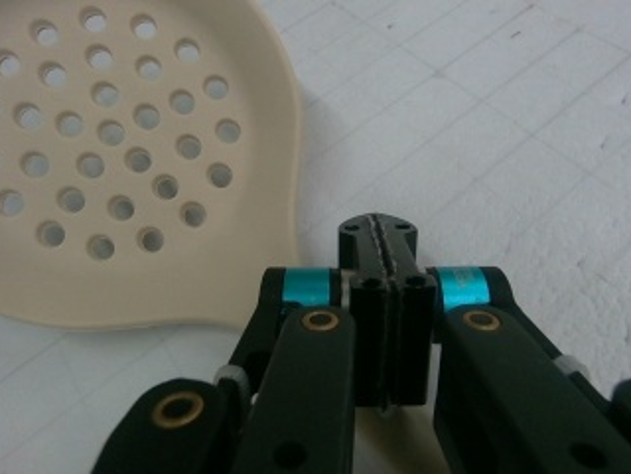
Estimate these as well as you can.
Looking through the camera, the point at <52, 107> is about 9.7 cm away.
Relative to the camera, the point at <503, 131> sits at a depth of 12.6 cm.
The point at <630, 97> has a depth from the camera of 12.4 cm.
The point at <490, 263> is at a depth of 10.7 cm.
